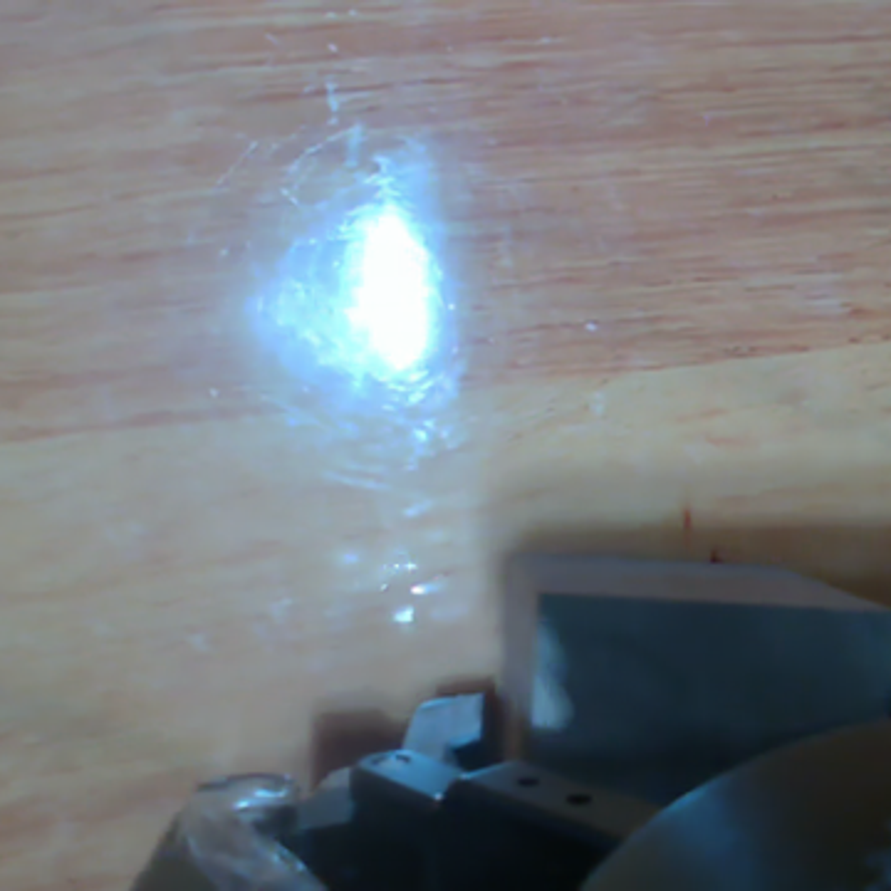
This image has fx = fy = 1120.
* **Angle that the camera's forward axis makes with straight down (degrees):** 1
